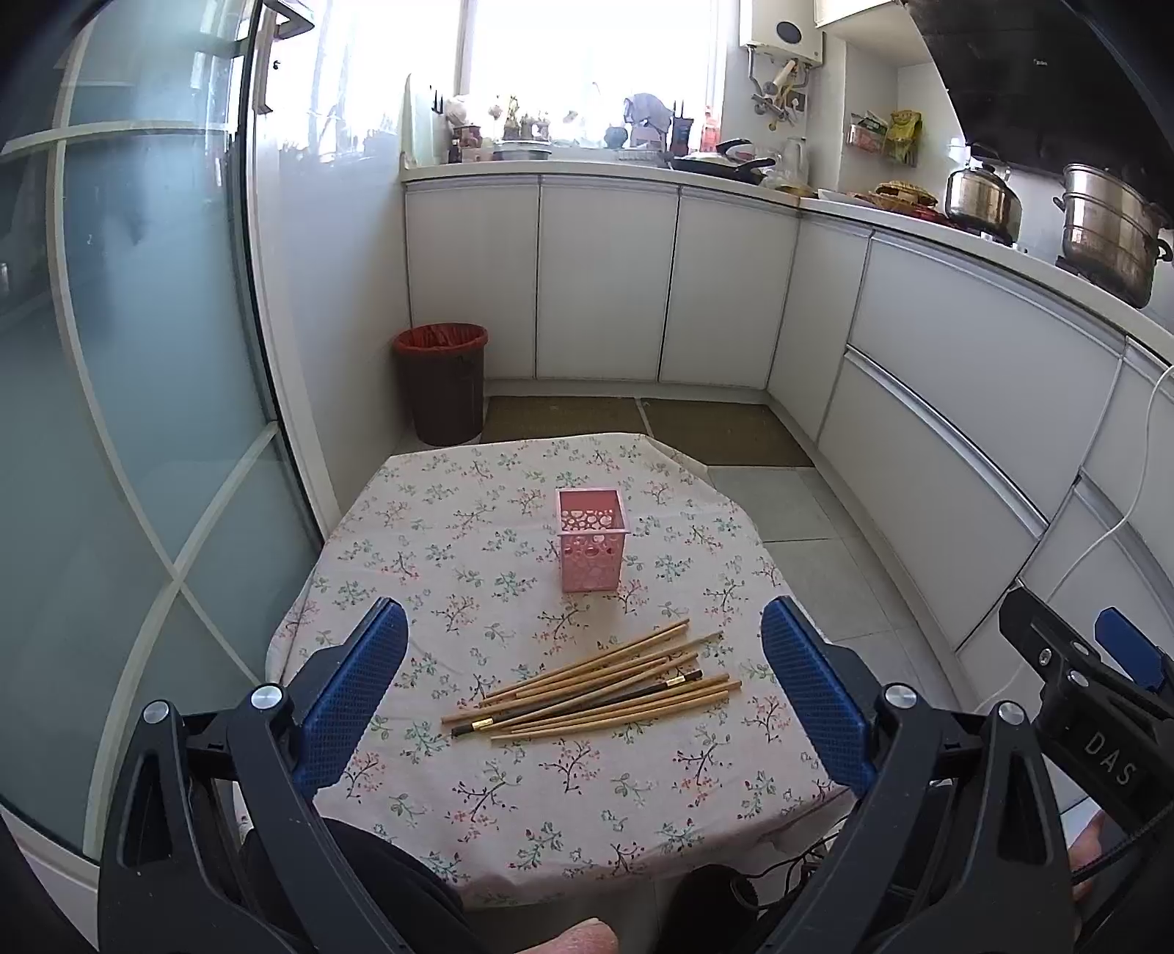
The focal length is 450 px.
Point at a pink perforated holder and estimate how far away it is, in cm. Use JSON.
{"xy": [601, 558], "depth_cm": 50.0}
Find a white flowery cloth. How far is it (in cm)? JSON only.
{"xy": [450, 534], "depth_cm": 59.6}
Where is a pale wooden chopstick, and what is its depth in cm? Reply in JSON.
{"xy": [662, 634], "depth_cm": 47.6}
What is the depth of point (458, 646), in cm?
45.3
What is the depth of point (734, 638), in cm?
47.8
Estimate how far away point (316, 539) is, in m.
0.57
